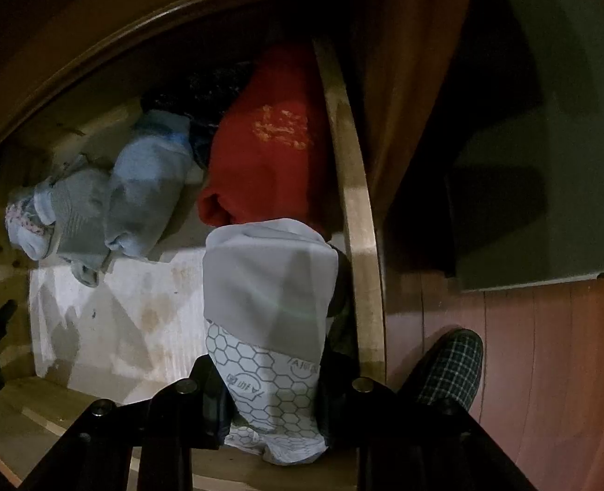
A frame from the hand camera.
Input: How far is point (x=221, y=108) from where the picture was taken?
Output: roughly 0.172 metres
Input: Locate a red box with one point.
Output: red box not visible
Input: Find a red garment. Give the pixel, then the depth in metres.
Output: (x=271, y=147), 0.137 metres
